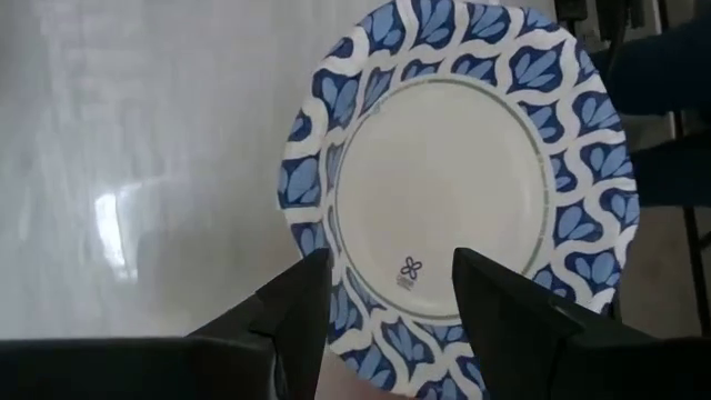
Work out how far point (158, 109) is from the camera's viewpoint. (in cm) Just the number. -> 17.9
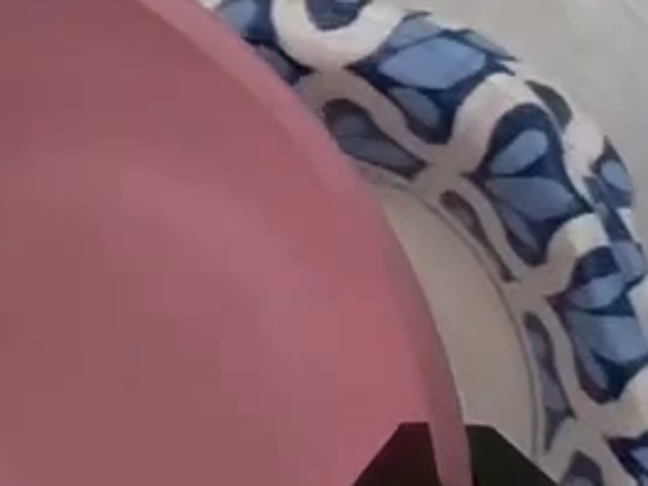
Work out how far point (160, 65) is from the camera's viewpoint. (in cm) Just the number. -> 10.6
